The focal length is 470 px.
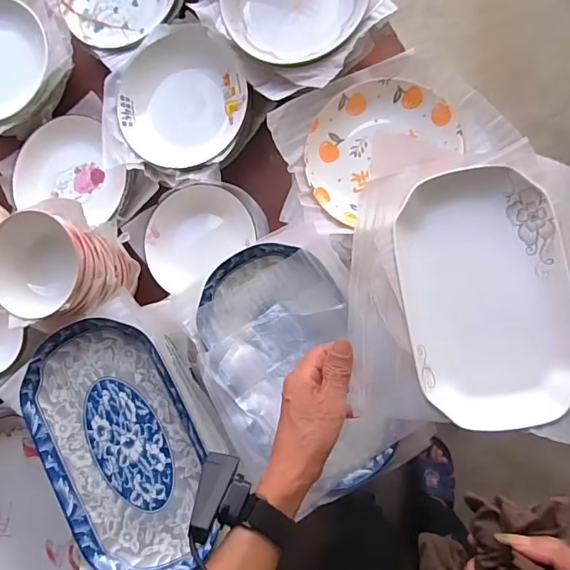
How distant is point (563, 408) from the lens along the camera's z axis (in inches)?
18.70

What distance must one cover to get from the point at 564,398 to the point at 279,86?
52.1cm

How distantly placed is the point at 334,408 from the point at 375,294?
14.6cm

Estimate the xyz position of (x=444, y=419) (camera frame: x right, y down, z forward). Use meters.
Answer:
(0.168, 0.145, 0.494)

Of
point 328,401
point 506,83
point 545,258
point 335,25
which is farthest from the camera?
point 506,83

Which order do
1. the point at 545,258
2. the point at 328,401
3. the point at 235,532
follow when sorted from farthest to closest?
the point at 545,258 > the point at 328,401 > the point at 235,532

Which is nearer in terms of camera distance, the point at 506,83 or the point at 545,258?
the point at 545,258

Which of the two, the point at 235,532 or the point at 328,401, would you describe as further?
the point at 328,401

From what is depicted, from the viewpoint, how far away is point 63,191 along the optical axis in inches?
30.07

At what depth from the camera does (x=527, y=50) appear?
1.256 meters

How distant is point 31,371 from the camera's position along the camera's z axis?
56.8 centimetres

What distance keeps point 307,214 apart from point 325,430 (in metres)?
0.322

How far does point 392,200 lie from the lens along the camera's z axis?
533 millimetres

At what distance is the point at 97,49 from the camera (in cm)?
75.7

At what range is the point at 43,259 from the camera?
1.987ft

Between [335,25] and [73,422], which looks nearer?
[73,422]

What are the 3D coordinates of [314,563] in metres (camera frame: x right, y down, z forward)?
(0.057, 0.554, 0.891)

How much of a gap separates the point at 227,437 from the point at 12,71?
0.679 m

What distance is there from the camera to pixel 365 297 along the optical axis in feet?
1.669

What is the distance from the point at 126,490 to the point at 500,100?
1291 millimetres

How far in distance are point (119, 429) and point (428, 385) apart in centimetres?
37.8

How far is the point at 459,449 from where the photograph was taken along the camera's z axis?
115.7 centimetres

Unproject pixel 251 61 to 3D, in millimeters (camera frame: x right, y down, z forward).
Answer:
(-48, -307, 672)
